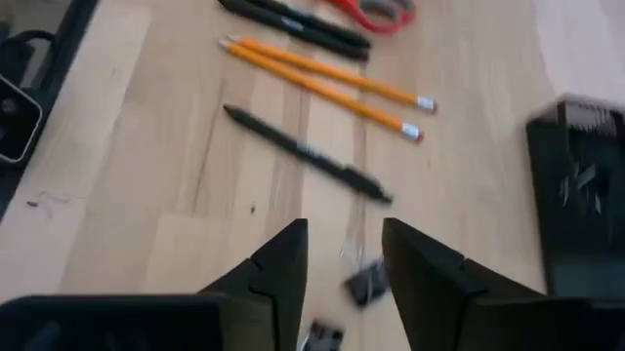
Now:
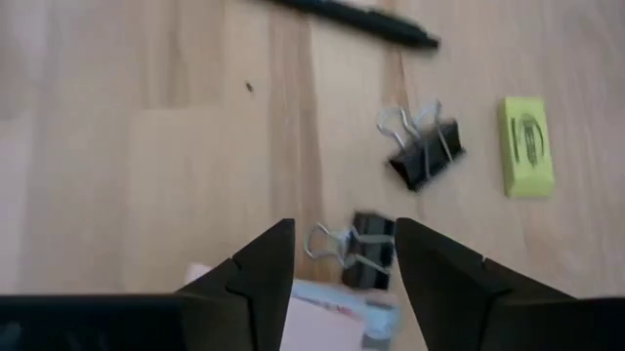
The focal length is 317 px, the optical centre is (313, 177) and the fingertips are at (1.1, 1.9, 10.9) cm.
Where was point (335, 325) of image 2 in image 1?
out of view
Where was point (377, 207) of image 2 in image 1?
[332, 317]
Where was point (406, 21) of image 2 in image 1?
[371, 180]
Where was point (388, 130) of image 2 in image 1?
[348, 257]
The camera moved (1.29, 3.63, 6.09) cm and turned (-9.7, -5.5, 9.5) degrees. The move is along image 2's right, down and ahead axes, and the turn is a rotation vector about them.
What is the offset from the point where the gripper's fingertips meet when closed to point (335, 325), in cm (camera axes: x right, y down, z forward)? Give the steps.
Same point in image 1: out of view, so can't triangulate
Estimated depth ≈ 12.9 cm
Right of the camera = (x − centre x) × depth / focal length = (335 − 313) × 12.9 / 317 = 0.9 cm
Down from the camera = (y − centre y) × depth / focal length = (325 − 177) × 12.9 / 317 = 6.0 cm
From the fingertips = (right, down, depth) − fingertips = (0.9, 6.0, 12.9) − (1.1, 1.9, 10.9) = (-0.2, 4.1, 2.0) cm
Is that point where the fingertips would close? no
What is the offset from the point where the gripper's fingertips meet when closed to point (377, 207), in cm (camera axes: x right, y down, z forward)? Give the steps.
Same point in image 1: (332, 317)
Lens distortion: small
Without the rotation = (332, 317) rotated by (9.7, 5.5, -9.5) degrees = (378, 251)
Disparity in y = 251 − 207 = 44 px
Pixels from centre = 251 − 177 = 74 px
Depth = (focal length × move down − pixels from centre × move ahead) / disparity = (317 × 3.63 − 74 × 6.09) / 44 = (1150.71 − 450.66) / 44 = 700.05 / 44 = 15.9 cm
Right of the camera = (x − centre x) × depth / focal length = (377 − 313) × 15.9 / 317 = 3.2 cm
Down from the camera = (y − centre y) × depth / focal length = (207 − 177) × 15.9 / 317 = 1.5 cm
From the fingertips = (right, down, depth) − fingertips = (3.2, 1.5, 15.9) − (1.1, 1.9, 10.9) = (2.1, -0.4, 5.0) cm
Is that point where the fingertips would close? no
